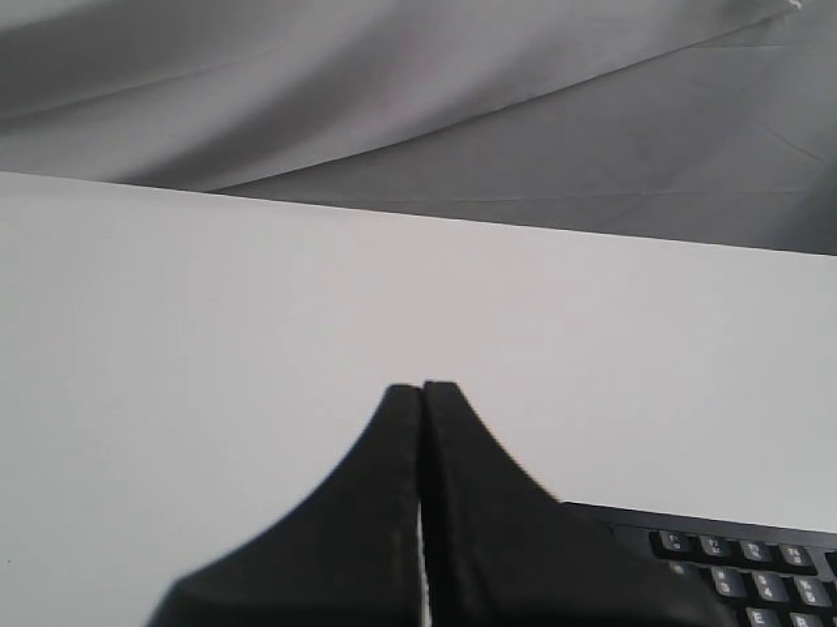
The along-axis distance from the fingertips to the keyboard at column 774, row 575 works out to 123 mm.
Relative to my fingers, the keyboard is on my right.
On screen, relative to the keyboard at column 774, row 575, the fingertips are higher.
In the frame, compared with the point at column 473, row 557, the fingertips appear higher.
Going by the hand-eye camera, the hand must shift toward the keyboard down.
